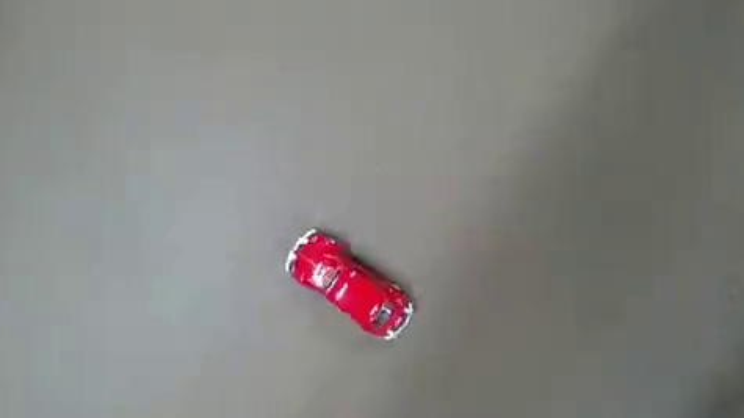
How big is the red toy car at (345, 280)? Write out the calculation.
Real span ≈ 11.9 cm
Endpoints: (294, 244), (406, 324)
Apparent span = √((406 − 294)² + (324 − 244)²) = 138 px
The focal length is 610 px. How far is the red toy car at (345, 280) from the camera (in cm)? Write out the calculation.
Distance = focal length × real span ÷ apparent span = 610 × 11.9 ÷ 138 = 52.6 cm
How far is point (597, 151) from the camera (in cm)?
51.6
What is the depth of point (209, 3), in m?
0.498
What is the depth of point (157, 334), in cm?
54.7
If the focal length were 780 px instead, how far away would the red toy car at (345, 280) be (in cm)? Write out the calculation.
Distance = focal length × real span ÷ apparent span = 780 × 11.9 ÷ 138 = 67.3 cm
